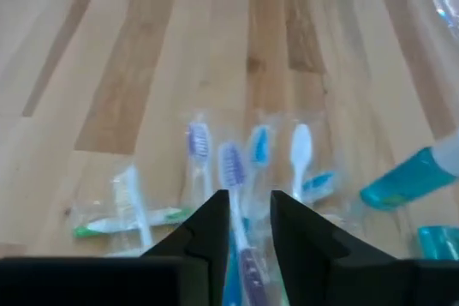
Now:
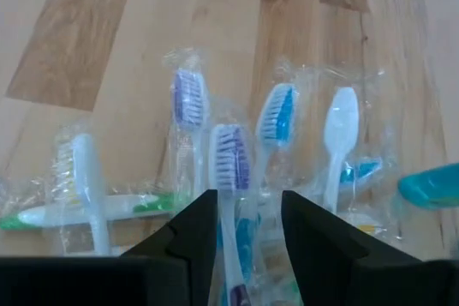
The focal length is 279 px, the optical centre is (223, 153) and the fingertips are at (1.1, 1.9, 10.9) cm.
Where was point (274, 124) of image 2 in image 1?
[255, 151]
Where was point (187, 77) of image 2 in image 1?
[196, 126]
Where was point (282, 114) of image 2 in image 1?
[260, 144]
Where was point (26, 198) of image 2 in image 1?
[91, 214]
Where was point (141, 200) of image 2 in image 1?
[170, 212]
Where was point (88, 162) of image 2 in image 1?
[137, 182]
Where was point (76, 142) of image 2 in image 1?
[128, 170]
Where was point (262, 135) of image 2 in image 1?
[249, 159]
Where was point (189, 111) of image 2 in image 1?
[199, 147]
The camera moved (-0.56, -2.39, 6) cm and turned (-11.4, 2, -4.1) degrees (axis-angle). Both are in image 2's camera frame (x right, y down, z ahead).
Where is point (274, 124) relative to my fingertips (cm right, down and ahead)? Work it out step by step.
In image 1: (255, 151)
Lens distortion: small
With the camera's turn undone = (255, 151) rotated by (11.4, -2, 4.1) degrees = (248, 97)
Disparity in y = 97 - 124 = -27 px
Pixels from centre = 97 - 153 = -56 px
Depth = (focal length * move down - pixels from centre * move ahead) / disparity = (279 * (-2.39) - (-56) * 6) / (-27) = (-666.81 - (-336)) / (-27) = -330.81 / (-27) = 12.3 cm
Right of the camera = (x - centre x) * depth / focal length = (274 - 223) * 12.3 / 279 = 2.2 cm
Down from the camera = (y - centre y) * depth / focal length = (124 - 153) * 12.3 / 279 = -1.3 cm
From the fingertips = (right, down, depth) - fingertips = (2.2, -1.3, 12.3) - (1.1, 1.9, 10.9) = (1.1, -3.2, 1.4) cm
Between the fingers? no
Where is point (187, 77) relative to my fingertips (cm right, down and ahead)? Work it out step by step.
In image 1: (196, 126)
Lens distortion: small
With the camera's turn undone = (196, 126) rotated by (11.4, -2, 4.1) degrees = (189, 66)
Disparity in y = 66 - 77 = -11 px
Pixels from centre = 66 - 153 = -87 px
Depth = (focal length * move down - pixels from centre * move ahead) / disparity = (279 * (-2.39) - (-87) * 6) / (-11) = (-666.81 - (-522)) / (-11) = -144.81 / (-11) = 13.2 cm
Right of the camera = (x - centre x) * depth / focal length = (187 - 223) * 13.2 / 279 = -1.7 cm
Down from the camera = (y - centre y) * depth / focal length = (77 - 153) * 13.2 / 279 = -3.6 cm
From the fingertips = (right, down, depth) - fingertips = (-1.7, -3.6, 13.2) - (1.1, 1.9, 10.9) = (-2.8, -5.5, 2.3) cm
Between the fingers? no
